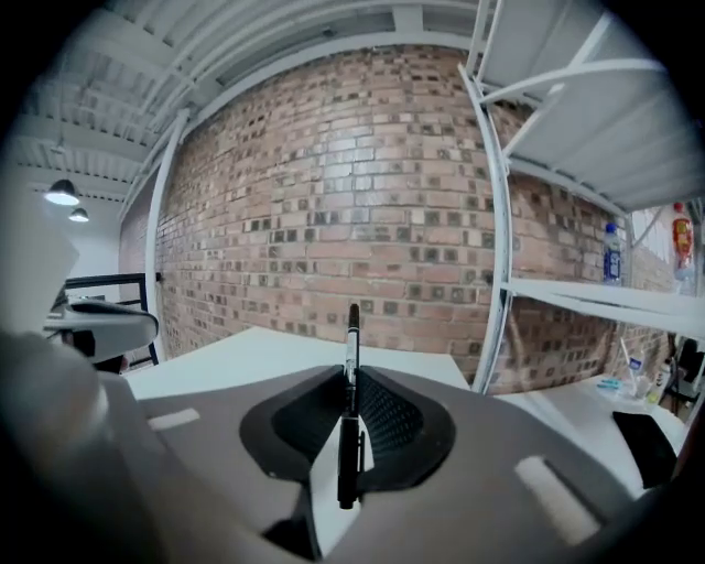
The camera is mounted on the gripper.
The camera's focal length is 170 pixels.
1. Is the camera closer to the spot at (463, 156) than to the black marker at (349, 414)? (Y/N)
N
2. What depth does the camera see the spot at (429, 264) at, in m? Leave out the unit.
0.518
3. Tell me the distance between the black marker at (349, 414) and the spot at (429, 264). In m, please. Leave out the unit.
0.512
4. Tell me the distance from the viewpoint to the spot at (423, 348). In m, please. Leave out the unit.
0.533
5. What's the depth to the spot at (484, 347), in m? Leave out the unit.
0.444
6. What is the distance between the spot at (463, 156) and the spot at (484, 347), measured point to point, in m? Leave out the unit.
0.676
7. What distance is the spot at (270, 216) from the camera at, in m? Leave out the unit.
0.652
